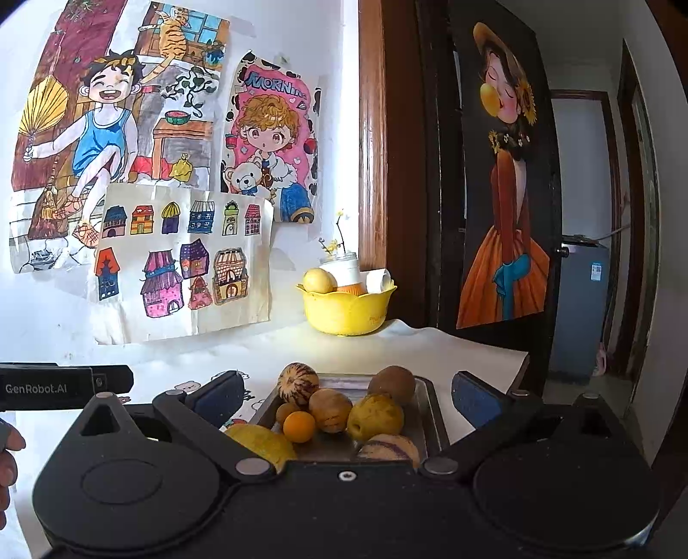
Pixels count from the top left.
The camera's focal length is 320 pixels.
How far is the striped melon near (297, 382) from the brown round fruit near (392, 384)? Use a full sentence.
The vector from the striped melon near (297, 382) to the brown round fruit near (392, 384) has a length of 0.109 metres.
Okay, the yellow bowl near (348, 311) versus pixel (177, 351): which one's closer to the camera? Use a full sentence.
Comparing the yellow bowl near (348, 311) and pixel (177, 351), the smaller distance from the camera belongs to pixel (177, 351).
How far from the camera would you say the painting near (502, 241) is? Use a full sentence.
The painting near (502, 241) has a depth from the camera of 1.020 metres.
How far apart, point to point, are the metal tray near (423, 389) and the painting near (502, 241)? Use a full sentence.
The 3D distance between the metal tray near (423, 389) and the painting near (502, 241) comes to 0.835 metres.
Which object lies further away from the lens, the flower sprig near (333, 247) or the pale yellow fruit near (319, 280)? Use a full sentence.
As for the flower sprig near (333, 247) and the pale yellow fruit near (319, 280), the farther away is the flower sprig.
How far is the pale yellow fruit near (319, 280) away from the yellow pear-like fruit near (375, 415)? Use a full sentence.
Measured in 3D, the distance from the pale yellow fruit near (319, 280) to the yellow pear-like fruit near (375, 415) is 0.355 metres.
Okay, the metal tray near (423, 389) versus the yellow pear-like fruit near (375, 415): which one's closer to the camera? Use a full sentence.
Between the yellow pear-like fruit near (375, 415) and the metal tray near (423, 389), the nearer to the camera turns out to be the yellow pear-like fruit.
